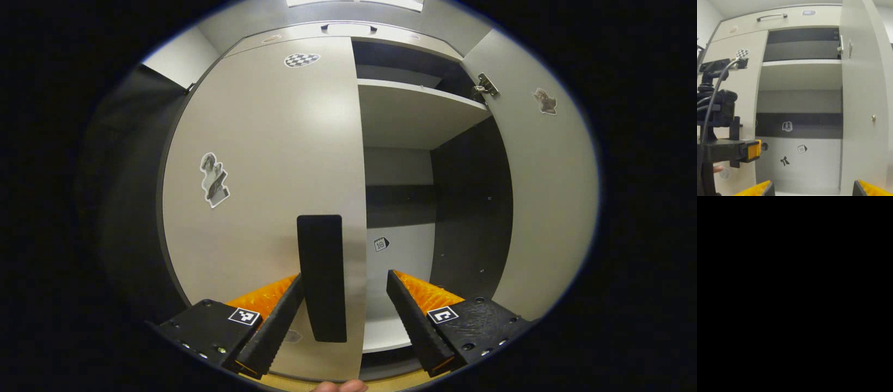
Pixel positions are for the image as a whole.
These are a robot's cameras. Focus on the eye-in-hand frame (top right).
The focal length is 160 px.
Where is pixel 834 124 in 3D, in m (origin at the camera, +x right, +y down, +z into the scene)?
(0.172, 0.127, 0.642)

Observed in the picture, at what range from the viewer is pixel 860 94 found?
208 mm

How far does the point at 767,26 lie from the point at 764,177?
2.438 ft

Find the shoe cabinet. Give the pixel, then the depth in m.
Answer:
[798,105], 0.701 m

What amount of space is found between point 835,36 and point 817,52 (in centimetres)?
13.5

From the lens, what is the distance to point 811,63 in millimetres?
432

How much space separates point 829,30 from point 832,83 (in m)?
0.231

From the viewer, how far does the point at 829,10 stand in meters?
0.480

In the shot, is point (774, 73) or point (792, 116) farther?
point (792, 116)

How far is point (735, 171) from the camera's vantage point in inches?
14.40

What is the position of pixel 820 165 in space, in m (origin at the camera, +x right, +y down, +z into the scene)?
(0.110, 0.334, 0.611)

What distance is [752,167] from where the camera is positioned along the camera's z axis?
0.362 metres

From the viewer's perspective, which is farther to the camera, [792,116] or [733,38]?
[792,116]

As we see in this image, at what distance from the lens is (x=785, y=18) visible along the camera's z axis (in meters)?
0.496

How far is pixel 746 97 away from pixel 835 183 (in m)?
0.550

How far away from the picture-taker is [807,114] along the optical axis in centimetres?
68.3

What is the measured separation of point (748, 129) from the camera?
38.8cm
